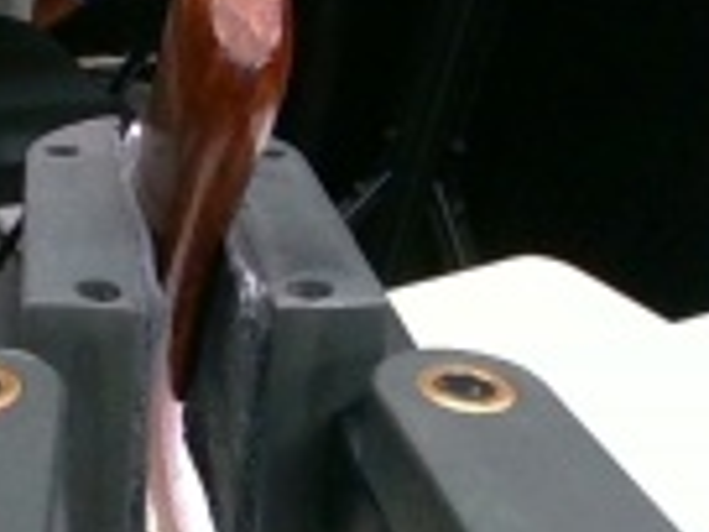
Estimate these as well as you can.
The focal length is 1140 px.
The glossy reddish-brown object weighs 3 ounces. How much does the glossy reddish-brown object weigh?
It weighs 3 ounces.
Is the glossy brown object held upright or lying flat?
It is held roughly upright, with its narrow end pointing down.
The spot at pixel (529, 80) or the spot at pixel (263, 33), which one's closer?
spot at pixel (263, 33)
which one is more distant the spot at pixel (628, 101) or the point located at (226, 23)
spot at pixel (628, 101)
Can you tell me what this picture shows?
It shows a close view of grey gripper jaws around a shiny reddish-brown object that tapers to a point, with a bright white surface and a dark background behind.
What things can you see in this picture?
I can see grey gripper parts with holes in them, a glossy reddish-brown object, a white surface and a dark background.
